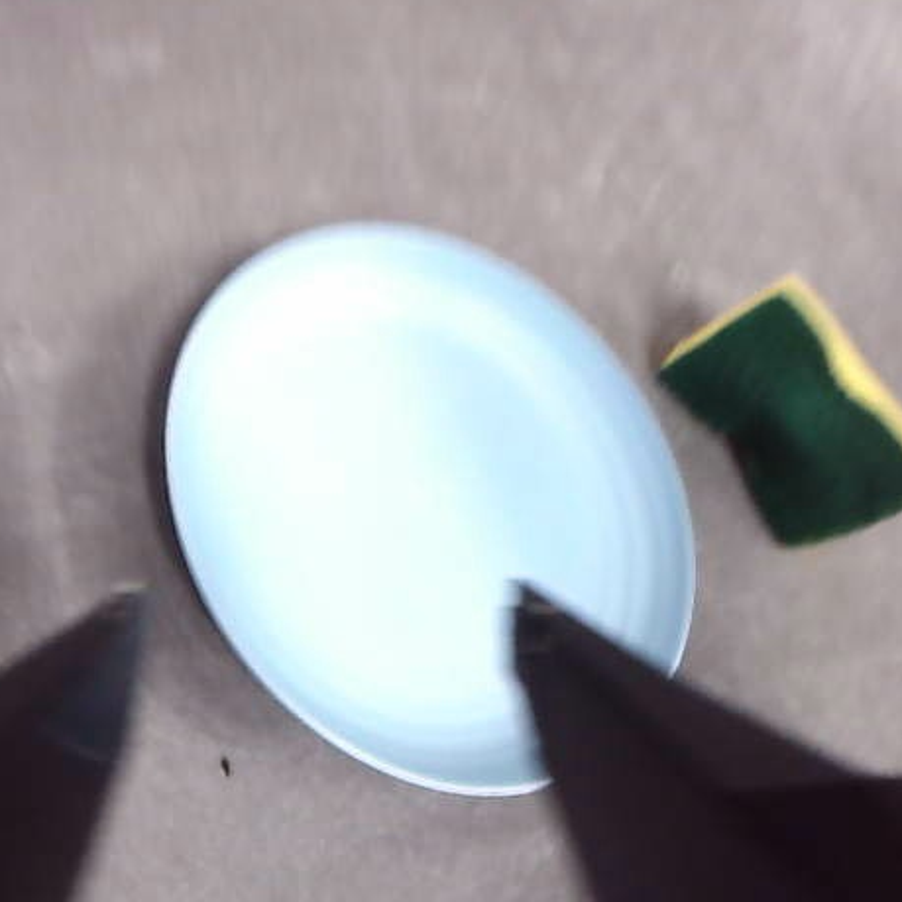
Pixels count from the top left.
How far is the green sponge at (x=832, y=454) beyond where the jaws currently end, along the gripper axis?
Estimated 0.218 m.
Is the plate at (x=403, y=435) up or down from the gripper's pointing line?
Move the gripper down.
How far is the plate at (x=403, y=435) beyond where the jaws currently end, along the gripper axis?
Estimated 0.189 m.
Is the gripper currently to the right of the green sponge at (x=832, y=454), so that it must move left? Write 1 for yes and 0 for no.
0
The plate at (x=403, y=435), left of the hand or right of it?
Right, no doubt.
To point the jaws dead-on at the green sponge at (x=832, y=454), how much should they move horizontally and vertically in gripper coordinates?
Go 0.201 m right and 0.062 m down.
